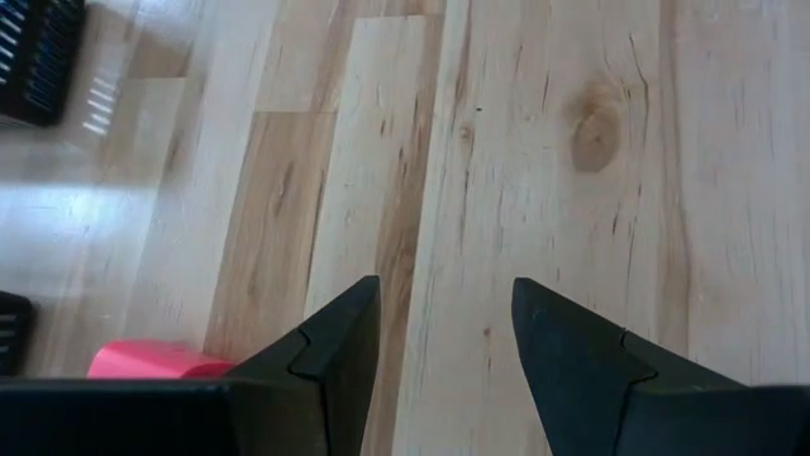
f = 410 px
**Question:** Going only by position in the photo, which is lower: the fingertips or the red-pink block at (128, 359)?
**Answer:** The red-pink block at (128, 359).

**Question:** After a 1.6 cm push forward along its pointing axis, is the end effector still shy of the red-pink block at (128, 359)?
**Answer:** Yes.

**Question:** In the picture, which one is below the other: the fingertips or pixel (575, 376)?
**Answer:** Pixel (575, 376).

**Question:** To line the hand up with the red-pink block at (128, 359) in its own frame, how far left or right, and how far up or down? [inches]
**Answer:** Left by 4.4 in, down by 1.5 in.

